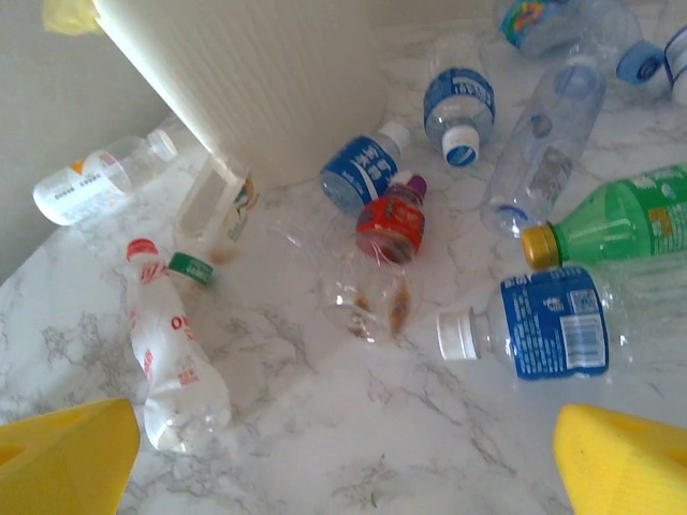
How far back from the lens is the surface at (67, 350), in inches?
From the viewpoint of this photo, the surface at (67, 350) is 17.5 in away.

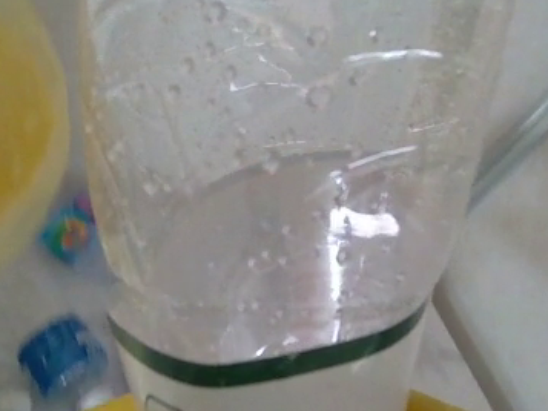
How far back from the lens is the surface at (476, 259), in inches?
From the viewpoint of this photo, the surface at (476, 259) is 37.3 in away.

